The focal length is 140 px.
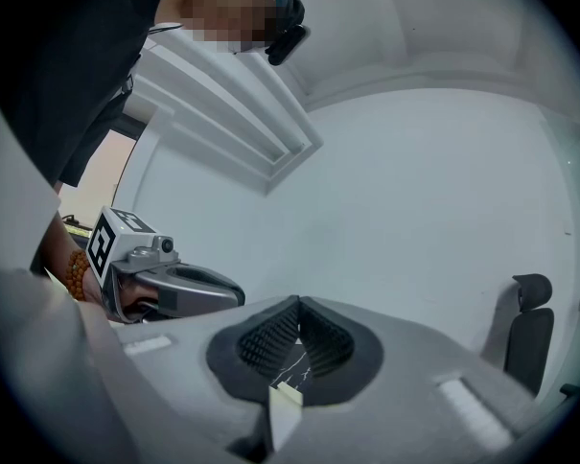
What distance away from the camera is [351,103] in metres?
0.96

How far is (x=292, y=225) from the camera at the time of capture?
1.08m

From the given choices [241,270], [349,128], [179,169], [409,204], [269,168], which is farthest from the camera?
[269,168]

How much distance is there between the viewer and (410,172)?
2.144 feet

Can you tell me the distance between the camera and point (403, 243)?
64.1 centimetres

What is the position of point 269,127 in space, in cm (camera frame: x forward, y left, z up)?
(98.2, 16.5, 81.8)

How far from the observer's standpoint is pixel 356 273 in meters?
0.76

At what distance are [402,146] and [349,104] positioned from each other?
0.69 m

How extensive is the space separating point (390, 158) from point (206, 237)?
135.7cm

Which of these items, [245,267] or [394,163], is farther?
[245,267]

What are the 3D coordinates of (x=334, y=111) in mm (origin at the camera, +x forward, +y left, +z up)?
(1058, -401, 1112)

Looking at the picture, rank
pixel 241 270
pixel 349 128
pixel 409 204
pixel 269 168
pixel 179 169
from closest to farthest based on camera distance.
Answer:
pixel 409 204 < pixel 179 169 < pixel 349 128 < pixel 241 270 < pixel 269 168

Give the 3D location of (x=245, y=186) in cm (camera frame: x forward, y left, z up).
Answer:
(118.6, 38.2, 39.1)

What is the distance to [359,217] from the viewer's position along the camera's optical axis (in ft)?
2.64

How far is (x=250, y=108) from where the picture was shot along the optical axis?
80.0cm

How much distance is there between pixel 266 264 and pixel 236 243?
29.8cm

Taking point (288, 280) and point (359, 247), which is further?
point (288, 280)

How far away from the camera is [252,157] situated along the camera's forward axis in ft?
3.94

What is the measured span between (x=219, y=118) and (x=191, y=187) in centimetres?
58.3

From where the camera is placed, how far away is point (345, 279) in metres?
0.79

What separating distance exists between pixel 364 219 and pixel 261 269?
0.89 m

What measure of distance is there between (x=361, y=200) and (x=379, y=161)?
29.6 cm

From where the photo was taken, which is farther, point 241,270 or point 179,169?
point 241,270
